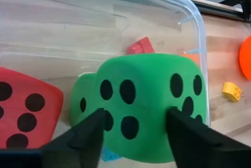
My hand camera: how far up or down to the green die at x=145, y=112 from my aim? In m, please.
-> 0.006 m up
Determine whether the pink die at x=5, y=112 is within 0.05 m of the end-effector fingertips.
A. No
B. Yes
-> A
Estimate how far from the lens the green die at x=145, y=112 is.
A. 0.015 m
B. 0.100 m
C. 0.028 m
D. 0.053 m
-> B
